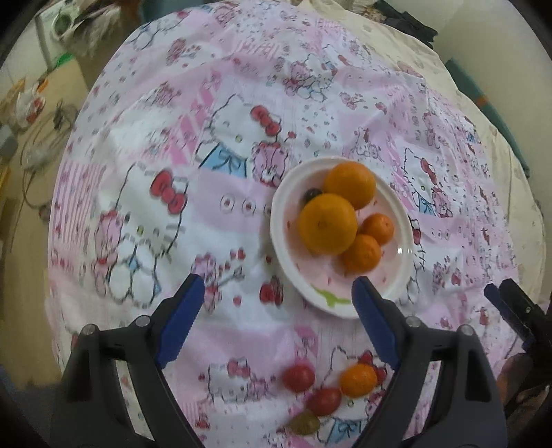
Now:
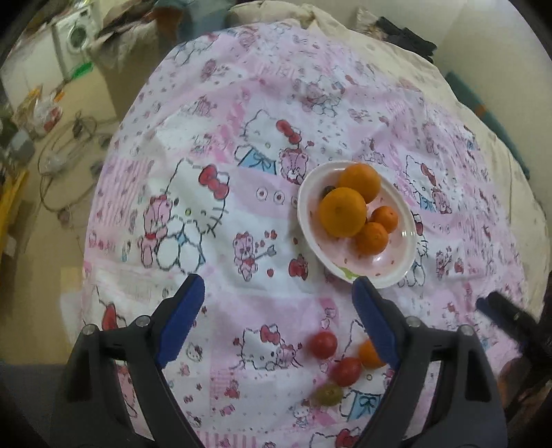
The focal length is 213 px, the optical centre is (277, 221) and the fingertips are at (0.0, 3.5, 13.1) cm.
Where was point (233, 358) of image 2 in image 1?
[200, 393]
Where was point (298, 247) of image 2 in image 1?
[271, 268]
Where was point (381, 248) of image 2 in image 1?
[372, 267]
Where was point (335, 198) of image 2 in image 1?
[318, 209]
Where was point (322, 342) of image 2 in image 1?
[297, 376]
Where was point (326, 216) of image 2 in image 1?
[307, 230]
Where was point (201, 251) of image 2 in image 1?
[156, 279]
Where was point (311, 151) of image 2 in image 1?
[292, 145]
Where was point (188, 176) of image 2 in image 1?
[139, 185]
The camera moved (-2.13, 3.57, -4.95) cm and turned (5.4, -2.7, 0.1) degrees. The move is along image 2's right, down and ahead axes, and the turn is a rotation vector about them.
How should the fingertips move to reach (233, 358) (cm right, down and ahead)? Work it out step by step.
Match in image 1: (200, 393)
Lens distortion: too large to triangulate
Estimated depth ≈ 17.7 cm
Right of the camera ≈ -4.4 cm
Down from the camera ≈ 13.8 cm
From the fingertips = (right, down, depth) - fingertips = (-4.4, 13.8, 17.7) - (0.0, 3.5, 13.1) = (-4.4, 10.3, 4.6) cm
Between the fingers? no
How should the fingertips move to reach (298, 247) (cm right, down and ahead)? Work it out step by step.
Match in image 1: (271, 268)
Lens distortion: small
With the camera's turn undone = (271, 268) rotated by (-5.4, 2.7, -0.1) degrees = (281, 290)
Parallax in y = 290 - 247 = 43 px
Pixels from centre = 290 - 221 = 69 px
Depth = (focal length · move down - pixels from centre · move ahead) / parallax = (213 · 3.57 - 69 · (-4.95)) / 43 = (760.41 - (-341.55)) / 43 = 1101.96 / 43 = 25.6 cm
Right of the camera = (x - centre x) · depth / focal length = (298 - 277) · 25.6 / 213 = 2.5 cm
Down from the camera = (y - centre y) · depth / focal length = (247 - 221) · 25.6 / 213 = 3.1 cm
From the fingertips = (right, down, depth) - fingertips = (2.5, 3.1, 25.6) - (0.0, 3.5, 13.1) = (2.5, -0.4, 12.5) cm
Between the fingers? no
